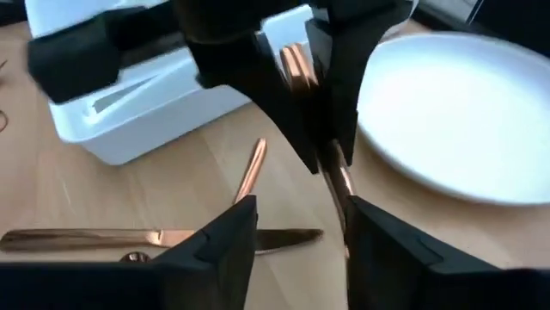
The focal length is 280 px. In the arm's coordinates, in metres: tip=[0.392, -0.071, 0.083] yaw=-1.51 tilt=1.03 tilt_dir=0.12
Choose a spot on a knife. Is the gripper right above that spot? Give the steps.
Knife: at (276, 240)
Where the gripper would land: (307, 272)
Gap right in the image ~ -0.021 m
Gap up in the image ~ 0.021 m
Image right, in the arm's axes = (cos(yaw), sin(yaw)) = (cos(-1.51), sin(-1.51)) = (0.061, -0.998)
Image up, in the arm's axes = (-sin(yaw), cos(yaw)) = (0.998, 0.061)
Move = gap right * image right + gap up * image up = -0.021 * (0.061, -0.998) + 0.021 * (0.998, 0.061) = (0.020, 0.022) m
New position = tip + move = (0.392, -0.071) + (0.020, 0.022) = (0.412, -0.049) m
Length of the move = sqrt(0.020**2 + 0.022**2) = 0.030 m
Lined up (within 0.02 m)? 0.030 >= 0.02, so no
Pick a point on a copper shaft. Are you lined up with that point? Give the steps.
Copper shaft: at (260, 147)
Where the gripper would land: (307, 272)
Gap right in the image ~ -0.034 m
Gap up in the image ~ 0.103 m
Image right, in the arm's axes = (cos(yaw), sin(yaw)) = (cos(-1.51), sin(-1.51)) = (0.061, -0.998)
Image up, in the arm's axes = (-sin(yaw), cos(yaw)) = (0.998, 0.061)
Move = gap right * image right + gap up * image up = -0.034 * (0.061, -0.998) + 0.103 * (0.998, 0.061) = (0.101, 0.040) m
New position = tip + move = (0.392, -0.071) + (0.101, 0.040) = (0.493, -0.031) m
Length of the move = sqrt(0.101**2 + 0.040**2) = 0.109 m
Lined up (within 0.02 m)? 0.109 >= 0.02, so no
